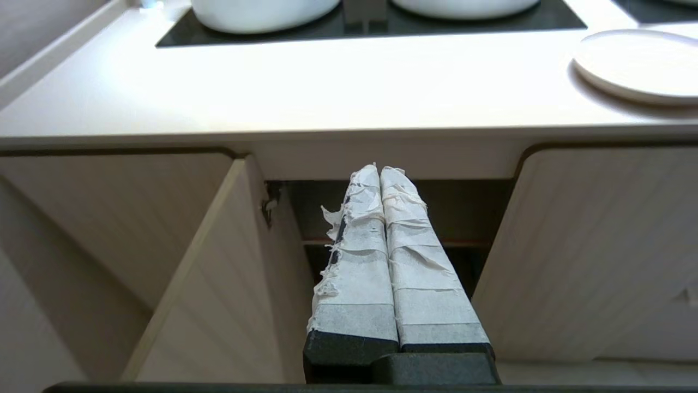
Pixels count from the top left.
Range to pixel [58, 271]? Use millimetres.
737 millimetres
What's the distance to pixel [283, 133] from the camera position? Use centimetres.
48.3 centimetres
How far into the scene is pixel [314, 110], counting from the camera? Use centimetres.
50.5 centimetres
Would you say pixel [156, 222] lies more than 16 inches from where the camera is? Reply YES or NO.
YES
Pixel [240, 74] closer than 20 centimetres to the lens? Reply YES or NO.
NO
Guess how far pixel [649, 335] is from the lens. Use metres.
0.918 metres
